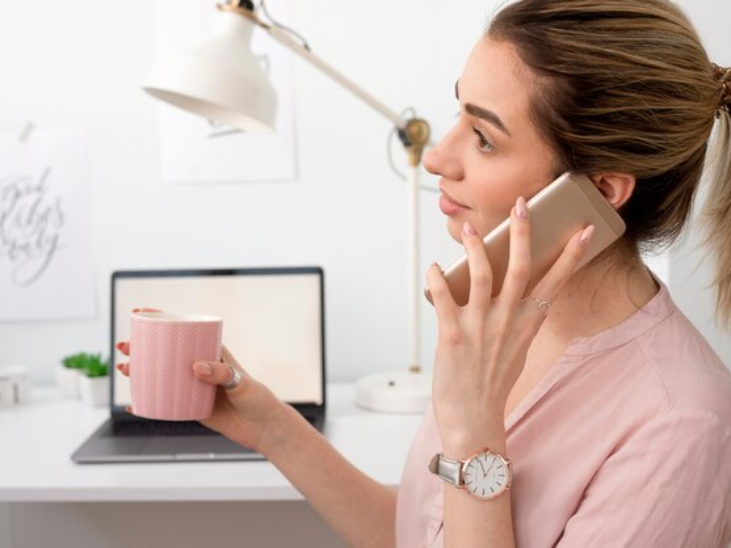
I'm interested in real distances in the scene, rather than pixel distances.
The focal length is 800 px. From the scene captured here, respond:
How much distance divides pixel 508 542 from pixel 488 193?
31cm

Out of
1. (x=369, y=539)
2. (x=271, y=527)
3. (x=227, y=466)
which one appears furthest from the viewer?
(x=271, y=527)

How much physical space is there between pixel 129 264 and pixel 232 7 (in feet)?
2.08

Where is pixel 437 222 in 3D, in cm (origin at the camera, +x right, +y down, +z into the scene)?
(14, -10, 157)

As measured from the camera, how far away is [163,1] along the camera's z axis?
1.52m

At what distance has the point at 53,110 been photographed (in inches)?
61.8

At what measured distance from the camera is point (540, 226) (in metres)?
0.71

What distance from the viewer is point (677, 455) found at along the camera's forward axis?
638 mm

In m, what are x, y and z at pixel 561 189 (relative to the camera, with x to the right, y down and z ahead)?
(0.17, -0.07, 0.71)

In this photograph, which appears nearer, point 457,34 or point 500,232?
point 500,232

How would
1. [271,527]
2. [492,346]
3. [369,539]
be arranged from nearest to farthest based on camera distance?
[492,346], [369,539], [271,527]

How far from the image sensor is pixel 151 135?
1566 millimetres

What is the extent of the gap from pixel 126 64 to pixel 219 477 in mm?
863

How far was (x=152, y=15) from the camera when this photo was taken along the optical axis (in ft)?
5.02

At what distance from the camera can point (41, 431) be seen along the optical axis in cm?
129

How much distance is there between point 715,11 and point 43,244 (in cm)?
126

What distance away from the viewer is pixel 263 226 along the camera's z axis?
1577 mm

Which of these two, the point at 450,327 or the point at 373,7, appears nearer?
the point at 450,327

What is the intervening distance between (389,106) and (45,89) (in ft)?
2.19

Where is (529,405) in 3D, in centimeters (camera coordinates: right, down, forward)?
(16, 13, 76)

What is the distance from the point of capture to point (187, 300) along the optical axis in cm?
140

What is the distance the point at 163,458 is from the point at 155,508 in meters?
0.33
